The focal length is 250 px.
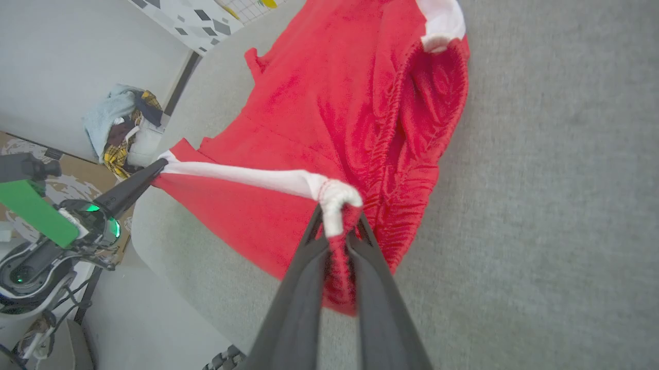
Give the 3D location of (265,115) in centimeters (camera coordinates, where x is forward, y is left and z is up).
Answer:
(26.0, 6.5, 7.0)

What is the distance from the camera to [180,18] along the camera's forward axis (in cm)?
126.9

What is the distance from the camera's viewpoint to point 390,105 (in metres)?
0.172

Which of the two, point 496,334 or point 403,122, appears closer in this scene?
point 496,334

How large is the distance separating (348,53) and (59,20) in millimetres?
1955

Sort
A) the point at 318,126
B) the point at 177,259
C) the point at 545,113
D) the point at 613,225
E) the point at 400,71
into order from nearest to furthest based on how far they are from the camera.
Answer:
the point at 613,225 < the point at 545,113 < the point at 400,71 < the point at 318,126 < the point at 177,259

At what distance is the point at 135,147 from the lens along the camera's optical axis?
1.314 meters

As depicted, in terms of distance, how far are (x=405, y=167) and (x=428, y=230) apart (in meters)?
0.041

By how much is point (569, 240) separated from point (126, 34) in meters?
2.291

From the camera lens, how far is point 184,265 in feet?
1.075

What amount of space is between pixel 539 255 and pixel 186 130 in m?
0.517

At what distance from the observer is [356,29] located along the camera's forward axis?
0.770 ft

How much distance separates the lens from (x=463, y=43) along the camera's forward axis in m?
0.166

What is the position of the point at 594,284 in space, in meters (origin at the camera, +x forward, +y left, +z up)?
(0.106, -0.116, -0.044)

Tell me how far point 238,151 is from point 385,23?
0.593 feet

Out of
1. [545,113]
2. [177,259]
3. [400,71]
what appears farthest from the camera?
[177,259]

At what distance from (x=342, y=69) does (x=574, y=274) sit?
20.4cm

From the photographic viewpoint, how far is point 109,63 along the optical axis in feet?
5.115

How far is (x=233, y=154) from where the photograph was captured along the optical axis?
0.266 metres

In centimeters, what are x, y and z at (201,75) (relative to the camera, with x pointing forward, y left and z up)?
(54.4, 27.7, 23.5)

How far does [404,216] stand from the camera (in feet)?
0.488

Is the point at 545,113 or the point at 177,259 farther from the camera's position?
the point at 177,259

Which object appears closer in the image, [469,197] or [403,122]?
[469,197]
